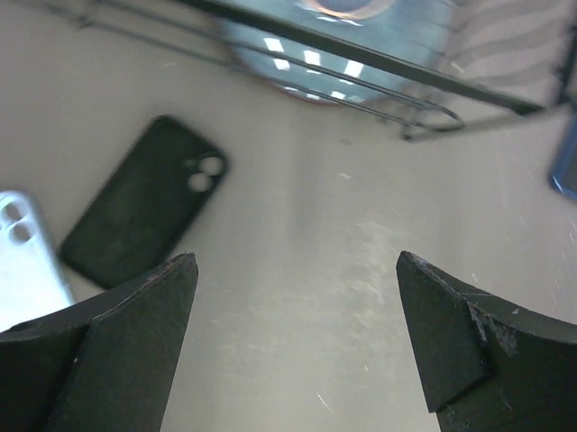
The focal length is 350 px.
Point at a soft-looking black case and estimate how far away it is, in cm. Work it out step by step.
Pixel: (131, 227)
Edges: (92, 280), (198, 135)
Apparent size = sqrt((198 - 92)^2 + (280 - 135)^2) = 180 px
Real size ≈ 15.2 cm
Depth = focal length * real size / apparent size = 350 * 15.2 / 180 = 29.6 cm
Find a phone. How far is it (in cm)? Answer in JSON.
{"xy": [34, 290], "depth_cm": 28.1}
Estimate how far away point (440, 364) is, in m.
0.104
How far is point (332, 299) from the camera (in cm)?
32.9
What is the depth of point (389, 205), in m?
0.337
